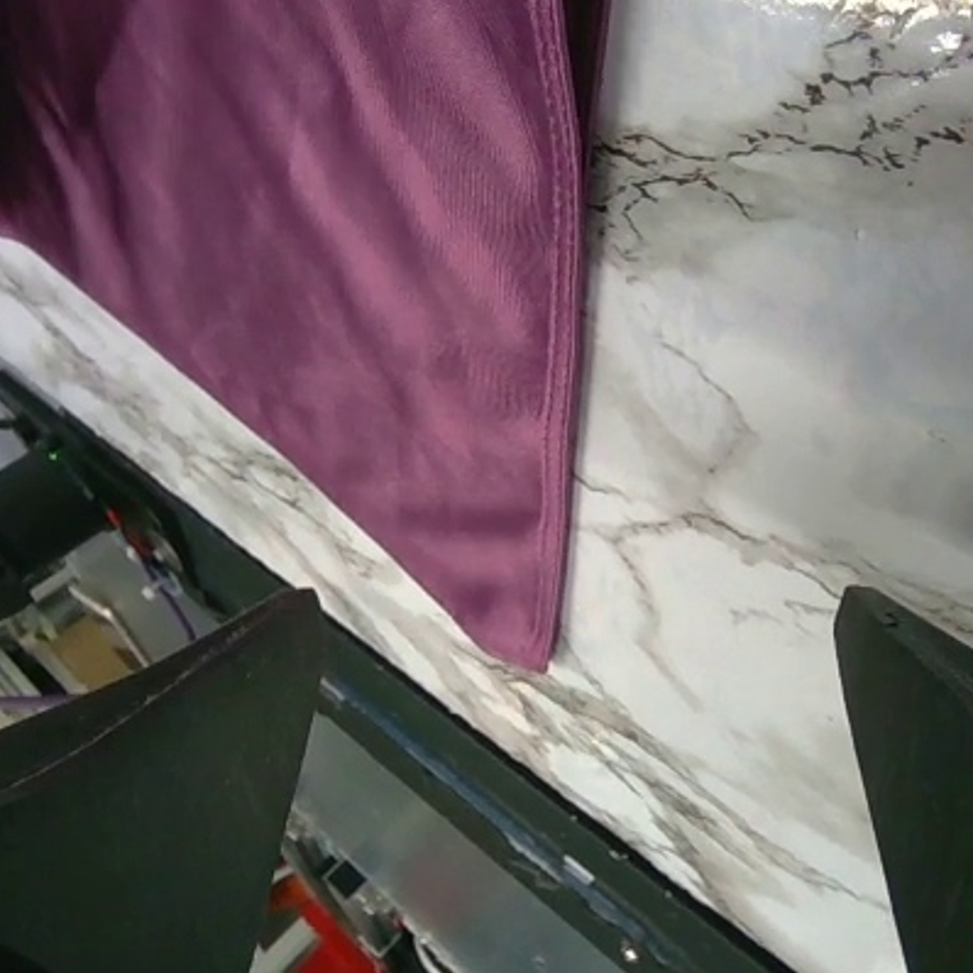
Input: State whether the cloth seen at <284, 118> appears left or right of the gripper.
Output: left
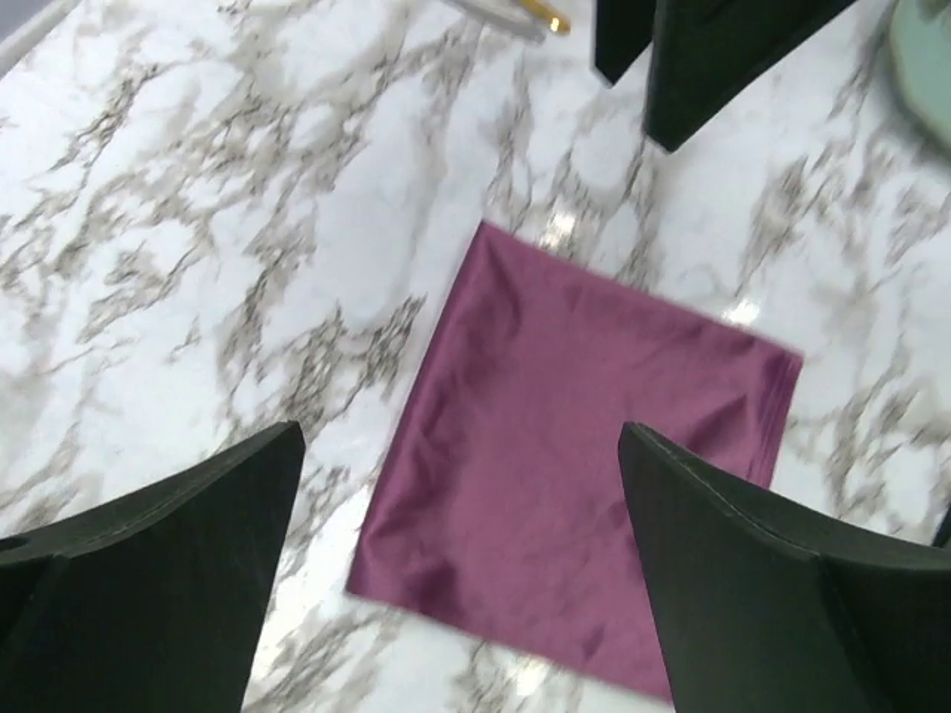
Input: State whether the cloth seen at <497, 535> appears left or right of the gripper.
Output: right
